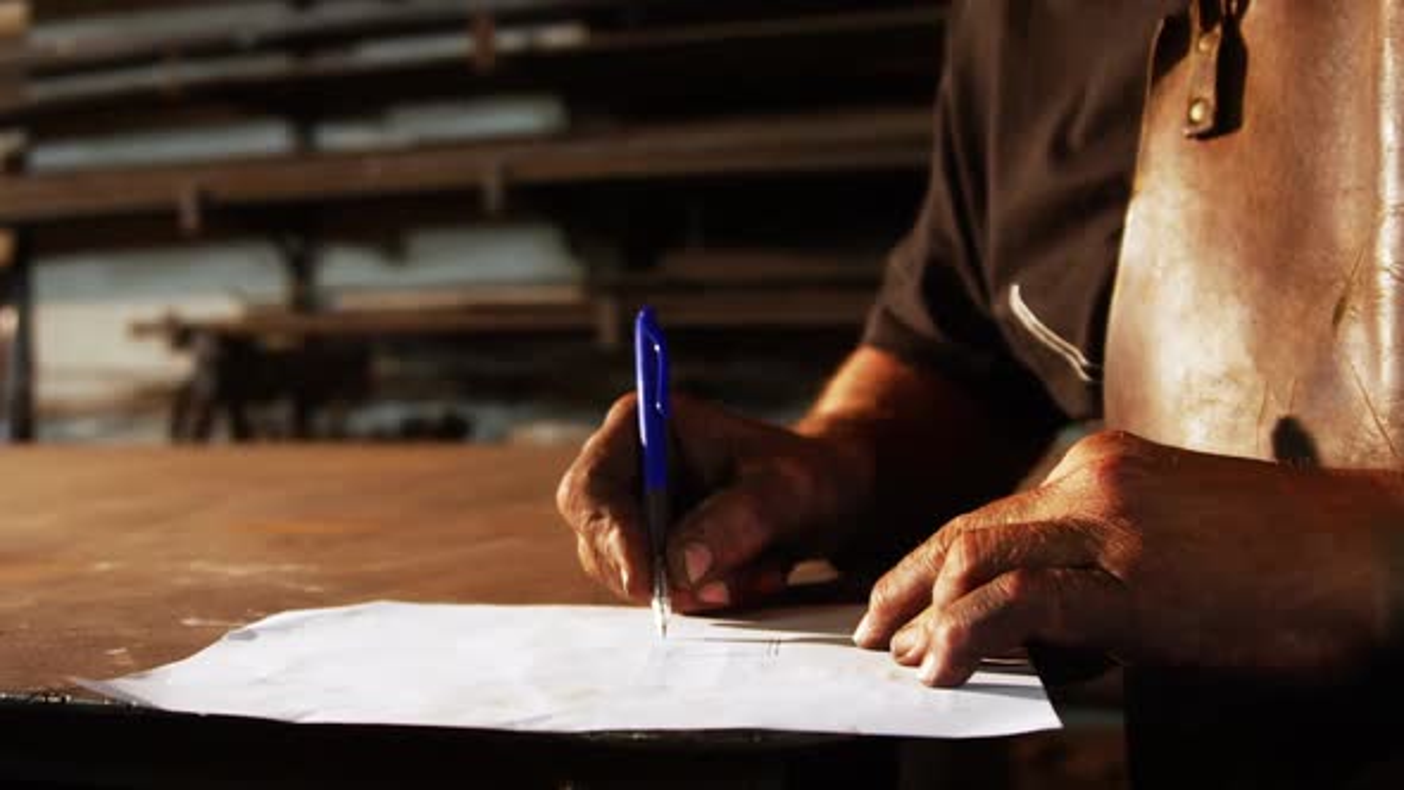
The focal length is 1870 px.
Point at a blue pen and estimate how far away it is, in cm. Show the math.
Pixel: (655, 448)
Endpoints: (648, 308), (662, 636)
Apparent size = sqrt((662 - 648)^2 + (636 - 308)^2) = 328 px
Physical size ≈ 14.5 cm
Depth = focal length * physical size / apparent size = 1870 * 14.5 / 328 = 82.7 cm
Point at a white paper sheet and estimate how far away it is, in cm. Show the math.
Pixel: (577, 674)
Endpoints: (84, 681), (1041, 688)
Apparent size = sqrt((1041 - 84)^2 + (688 - 681)^2) = 957 px
Physical size ≈ 36.4 cm
Depth = focal length * physical size / apparent size = 1870 * 36.4 / 957 = 71.1 cm
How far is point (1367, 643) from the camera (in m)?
0.691
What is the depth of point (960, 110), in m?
1.163
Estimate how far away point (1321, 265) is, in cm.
80.3
